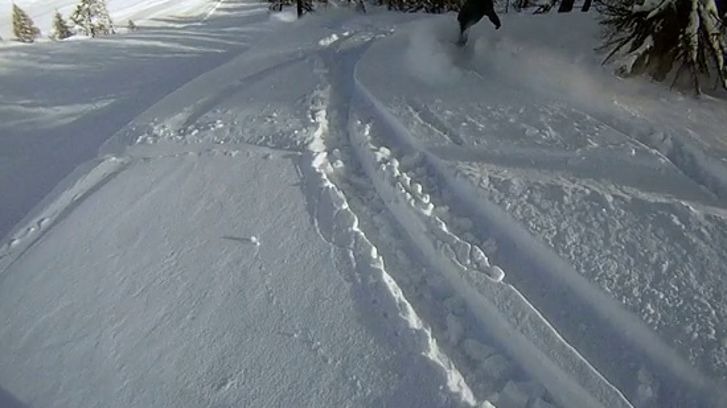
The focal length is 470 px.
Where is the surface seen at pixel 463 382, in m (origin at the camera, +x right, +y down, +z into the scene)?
(0.86, 1.53, 4.00)

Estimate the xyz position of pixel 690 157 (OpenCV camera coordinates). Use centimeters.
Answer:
(437, -62, 611)

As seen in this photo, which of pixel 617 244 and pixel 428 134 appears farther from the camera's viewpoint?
pixel 428 134

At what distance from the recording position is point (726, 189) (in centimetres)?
560

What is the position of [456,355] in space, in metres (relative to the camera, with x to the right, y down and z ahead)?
(0.84, 1.37, 4.21)

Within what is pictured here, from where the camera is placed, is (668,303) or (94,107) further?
(94,107)

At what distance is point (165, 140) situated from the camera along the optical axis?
7.91m

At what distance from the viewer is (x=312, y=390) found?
412cm

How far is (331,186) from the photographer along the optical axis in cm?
633

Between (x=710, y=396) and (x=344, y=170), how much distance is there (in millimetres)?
4790

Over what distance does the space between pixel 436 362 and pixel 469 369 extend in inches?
11.5

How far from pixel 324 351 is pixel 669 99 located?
683cm

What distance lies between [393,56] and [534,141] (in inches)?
170

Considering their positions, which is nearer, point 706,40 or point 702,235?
point 702,235

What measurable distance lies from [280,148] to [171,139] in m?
2.01

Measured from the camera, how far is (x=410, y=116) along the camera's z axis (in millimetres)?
7518

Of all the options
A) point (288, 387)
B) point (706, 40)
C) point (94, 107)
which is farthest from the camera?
point (94, 107)

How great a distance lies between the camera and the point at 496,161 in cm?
631

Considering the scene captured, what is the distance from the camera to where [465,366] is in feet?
13.5

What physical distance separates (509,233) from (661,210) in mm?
1785

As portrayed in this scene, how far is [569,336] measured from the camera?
13.8 ft

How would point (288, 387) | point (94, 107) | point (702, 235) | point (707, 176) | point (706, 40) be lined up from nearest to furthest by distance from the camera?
point (288, 387) → point (702, 235) → point (707, 176) → point (706, 40) → point (94, 107)

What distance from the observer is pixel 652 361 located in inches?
157
